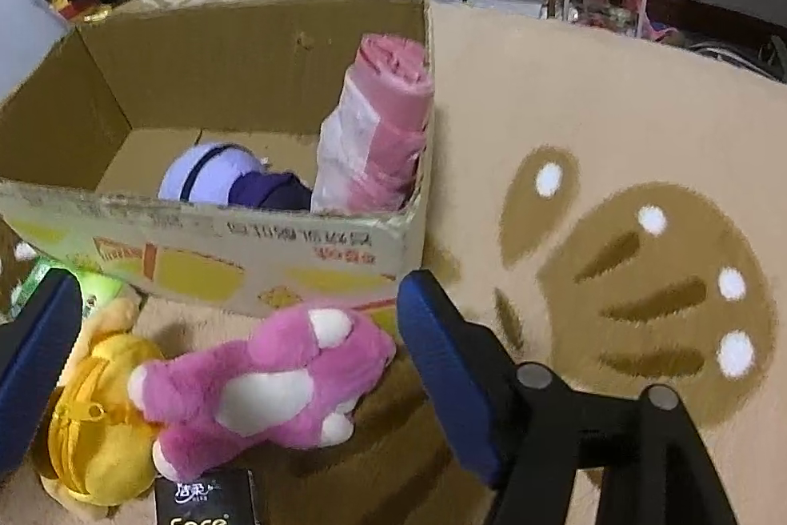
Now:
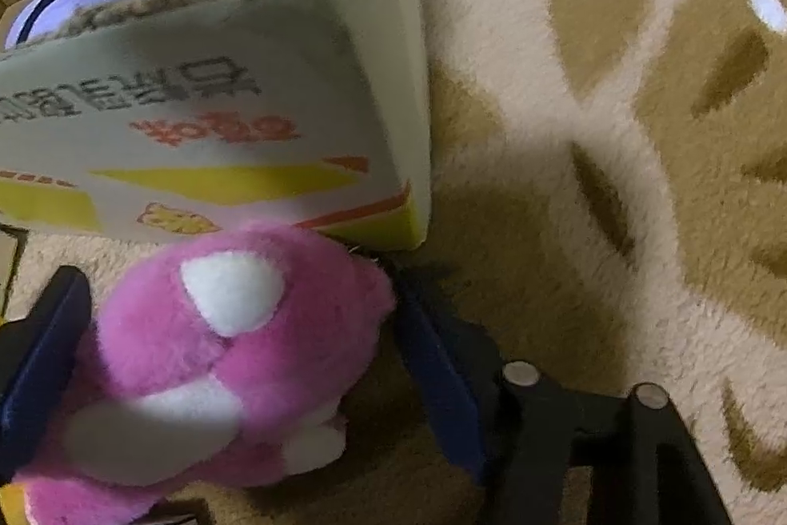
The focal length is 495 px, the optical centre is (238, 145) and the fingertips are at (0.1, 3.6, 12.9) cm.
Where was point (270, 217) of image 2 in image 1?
[340, 300]
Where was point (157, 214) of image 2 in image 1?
[275, 293]
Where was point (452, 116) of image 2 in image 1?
[432, 269]
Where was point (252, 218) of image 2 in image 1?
[329, 300]
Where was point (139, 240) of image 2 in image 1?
[240, 311]
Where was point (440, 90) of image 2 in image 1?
[428, 254]
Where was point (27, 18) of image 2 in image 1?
[193, 166]
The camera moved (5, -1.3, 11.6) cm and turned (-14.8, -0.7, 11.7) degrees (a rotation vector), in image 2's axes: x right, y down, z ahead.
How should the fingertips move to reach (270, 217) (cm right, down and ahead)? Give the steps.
In image 1: (340, 300)
Lens distortion: too large to triangulate
Estimated depth ~ 10.9 cm
Right of the camera = (x - centre x) * depth / focal length = (270 - 238) * 10.9 / 495 = 0.7 cm
Down from the camera = (y - centre y) * depth / focal length = (217 - 145) * 10.9 / 495 = 1.6 cm
Offset = (right, down, depth) - fingertips = (0.7, 1.6, 10.9) - (0.1, 3.6, 12.9) = (0.6, -2.0, -2.0) cm
Would the fingertips close on that exact spot? no
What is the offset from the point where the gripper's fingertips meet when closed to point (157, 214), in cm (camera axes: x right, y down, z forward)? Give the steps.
In image 1: (275, 293)
Lens distortion: small
With the camera's turn undone = (275, 293) rotated by (14.8, 0.7, -11.7) degrees = (295, 151)
Disparity in x = 295 - 157 = 138 px
Pixels from centre = 295 - 238 = 57 px
Depth = (focal length * move right - pixels from centre * move ahead) / disparity = (495 * 5 - 57 * 11.6) / 138 = (2475 - 661.2) / 138 = 1813.8 / 138 = 13.1 cm
Right of the camera = (x - centre x) * depth / focal length = (157 - 238) * 13.1 / 495 = -2.1 cm
Down from the camera = (y - centre y) * depth / focal length = (214 - 145) * 13.1 / 495 = 1.8 cm
Offset = (right, down, depth) - fingertips = (-2.1, 1.8, 13.1) - (0.1, 3.6, 12.9) = (-2.2, -1.8, 0.2) cm
Would the fingertips close on that exact spot? maybe
